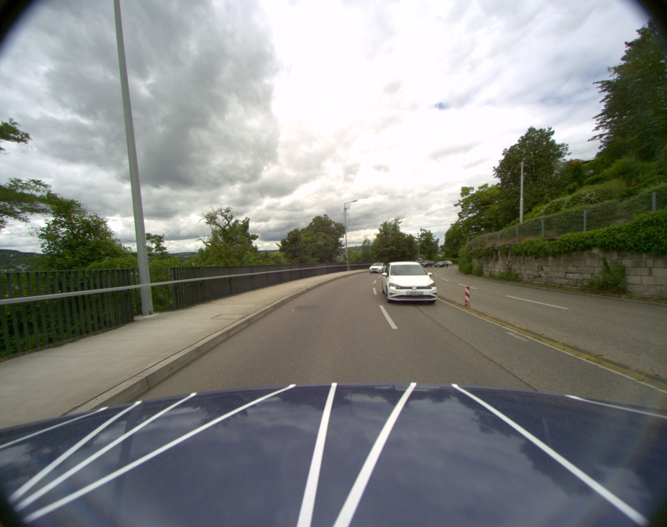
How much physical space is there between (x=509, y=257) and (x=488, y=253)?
3219 mm

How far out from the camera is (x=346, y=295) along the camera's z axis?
12074mm

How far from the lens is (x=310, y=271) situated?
876 inches

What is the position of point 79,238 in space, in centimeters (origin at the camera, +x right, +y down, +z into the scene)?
(-796, -85, 732)

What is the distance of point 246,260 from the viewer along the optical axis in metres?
17.0

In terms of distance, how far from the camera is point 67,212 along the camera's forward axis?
6885 millimetres

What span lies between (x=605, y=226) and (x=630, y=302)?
3.56 metres

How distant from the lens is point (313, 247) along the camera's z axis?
32.6 meters

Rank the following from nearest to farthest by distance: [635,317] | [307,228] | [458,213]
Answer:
1. [635,317]
2. [307,228]
3. [458,213]

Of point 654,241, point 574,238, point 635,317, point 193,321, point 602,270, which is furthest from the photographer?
point 574,238

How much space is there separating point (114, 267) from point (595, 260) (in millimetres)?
17888

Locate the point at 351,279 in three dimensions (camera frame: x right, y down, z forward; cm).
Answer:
(160, 130, 2210)

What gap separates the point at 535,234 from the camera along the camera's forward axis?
48.0 ft

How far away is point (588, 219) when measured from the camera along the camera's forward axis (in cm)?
1077

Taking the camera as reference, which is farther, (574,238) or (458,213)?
(458,213)

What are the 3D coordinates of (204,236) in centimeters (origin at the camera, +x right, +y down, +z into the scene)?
(-851, -193, 1537)

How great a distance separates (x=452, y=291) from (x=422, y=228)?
66.9 m

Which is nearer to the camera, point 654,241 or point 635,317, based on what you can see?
point 635,317

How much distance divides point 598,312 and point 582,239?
14.9ft

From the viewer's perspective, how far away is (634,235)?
8247 mm

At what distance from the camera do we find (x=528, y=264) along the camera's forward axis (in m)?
14.4

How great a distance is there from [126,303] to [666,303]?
1578 centimetres

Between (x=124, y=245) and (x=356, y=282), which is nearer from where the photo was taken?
(x=124, y=245)
